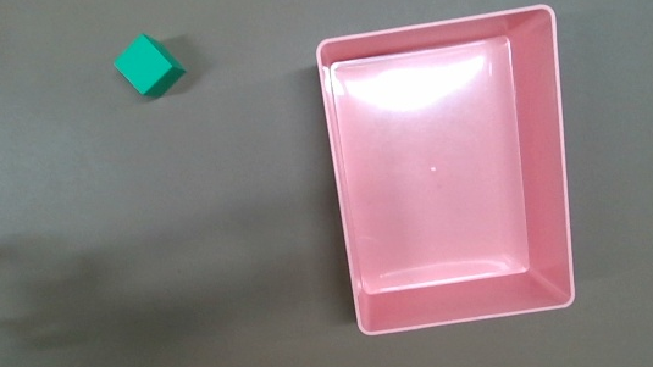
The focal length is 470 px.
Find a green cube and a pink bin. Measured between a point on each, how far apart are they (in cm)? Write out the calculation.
Green cube: at (147, 64), depth ≈ 52.9 cm
Pink bin: at (444, 115), depth ≈ 58.0 cm
Gap in the image plane ≈ 35.0 cm
Depth gap = 58.0 - 52.9 = 5.1 cm
Straight-line distance = sqrt(gap in the image plane^2 + depth gap^2) = sqrt(35.0^2 + 5.1^2) = 35.4 cm
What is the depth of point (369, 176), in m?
0.597
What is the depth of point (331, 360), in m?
0.644
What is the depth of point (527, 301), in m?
0.540
